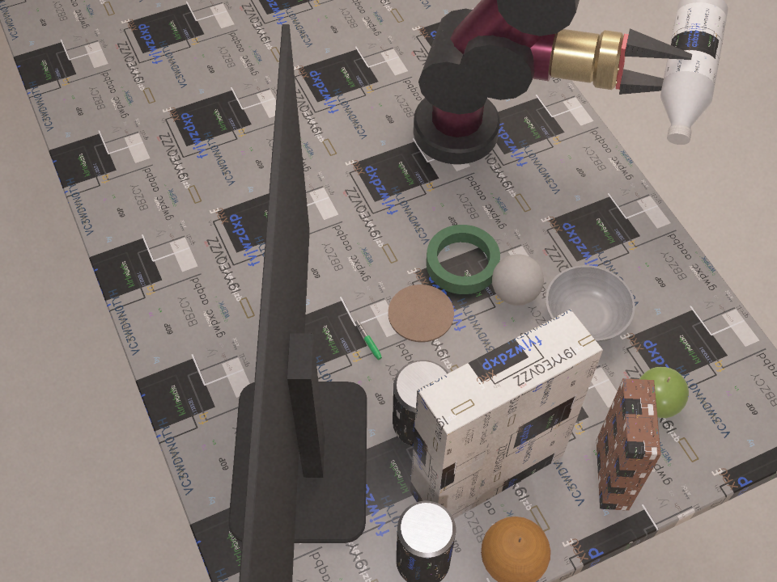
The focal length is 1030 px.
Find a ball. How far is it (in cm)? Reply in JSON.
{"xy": [517, 280], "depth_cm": 140.2}
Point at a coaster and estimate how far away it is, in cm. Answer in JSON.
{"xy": [421, 313], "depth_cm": 144.5}
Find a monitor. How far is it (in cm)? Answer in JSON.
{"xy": [293, 391], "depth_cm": 110.2}
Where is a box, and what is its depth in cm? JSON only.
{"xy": [627, 444], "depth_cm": 115.4}
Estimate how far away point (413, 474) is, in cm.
124.7
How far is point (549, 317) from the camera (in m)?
1.45
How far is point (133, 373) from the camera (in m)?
1.40
